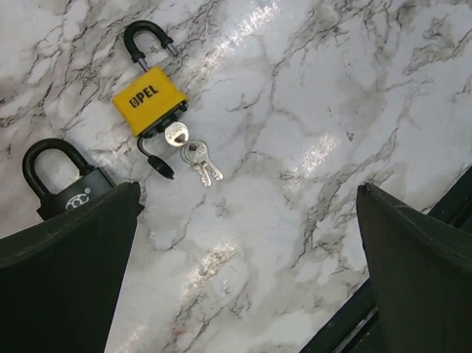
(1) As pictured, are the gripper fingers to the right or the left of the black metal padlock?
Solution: right
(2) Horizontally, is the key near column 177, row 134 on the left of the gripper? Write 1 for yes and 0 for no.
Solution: 1
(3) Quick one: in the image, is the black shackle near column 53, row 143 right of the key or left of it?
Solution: left
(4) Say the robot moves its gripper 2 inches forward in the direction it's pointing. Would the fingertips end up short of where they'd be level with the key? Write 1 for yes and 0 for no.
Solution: 1
